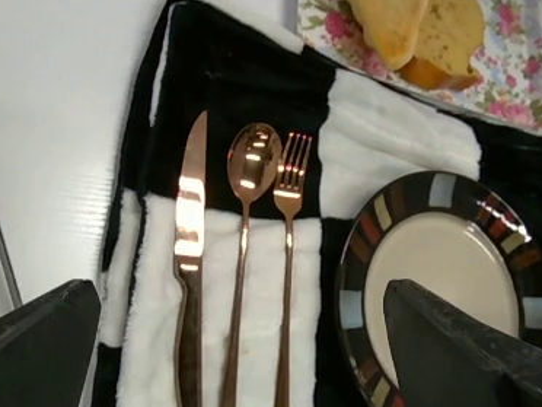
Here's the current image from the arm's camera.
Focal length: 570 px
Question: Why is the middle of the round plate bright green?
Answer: The middle of the round plate is actually cream, not bright green.

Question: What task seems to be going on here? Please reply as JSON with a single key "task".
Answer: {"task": "setting or clearing a table"}

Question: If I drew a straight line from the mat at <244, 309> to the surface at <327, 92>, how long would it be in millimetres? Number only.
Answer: 183

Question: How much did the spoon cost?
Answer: Can't tell from the photo.

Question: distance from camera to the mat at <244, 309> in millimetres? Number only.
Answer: 384

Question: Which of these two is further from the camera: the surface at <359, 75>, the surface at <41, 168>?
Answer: surface at <359, 75>

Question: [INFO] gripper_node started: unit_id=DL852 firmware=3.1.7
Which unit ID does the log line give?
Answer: The log line gives the unit ID as DL852.

